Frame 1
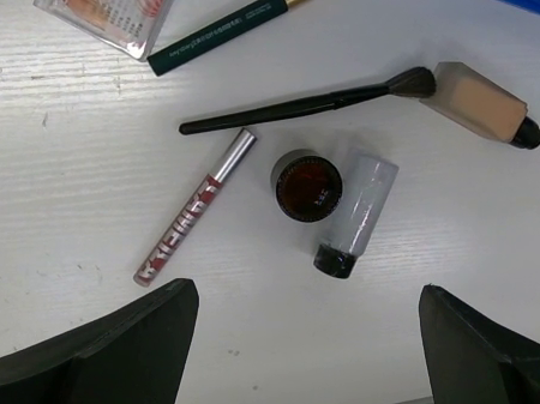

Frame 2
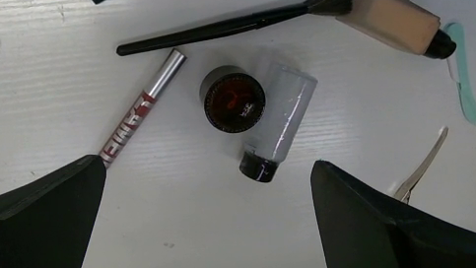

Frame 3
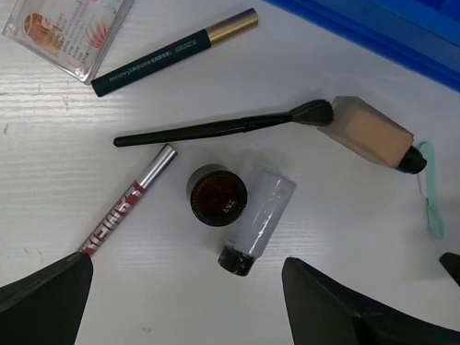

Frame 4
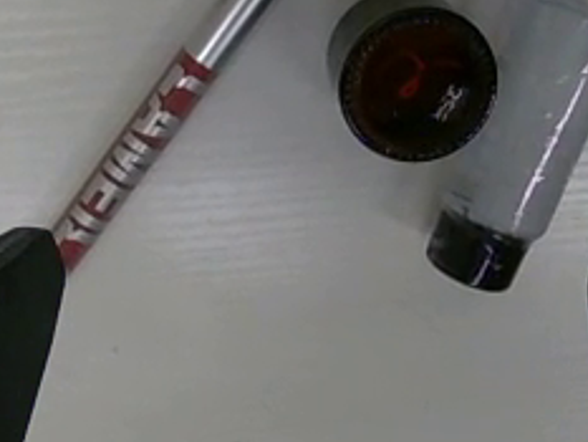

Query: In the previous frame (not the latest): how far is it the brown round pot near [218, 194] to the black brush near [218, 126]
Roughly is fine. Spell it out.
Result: fifty-four millimetres
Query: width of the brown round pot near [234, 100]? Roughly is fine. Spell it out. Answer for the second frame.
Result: fifty-two millimetres
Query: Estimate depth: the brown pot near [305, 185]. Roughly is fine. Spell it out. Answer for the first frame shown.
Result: three hundred fifteen millimetres
